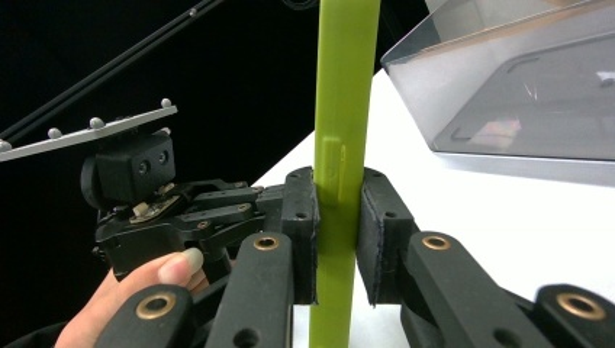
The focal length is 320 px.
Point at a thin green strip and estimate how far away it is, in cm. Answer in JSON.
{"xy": [348, 16], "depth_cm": 7.9}
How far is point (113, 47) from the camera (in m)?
1.03
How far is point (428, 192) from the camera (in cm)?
25.7
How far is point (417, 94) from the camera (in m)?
0.26
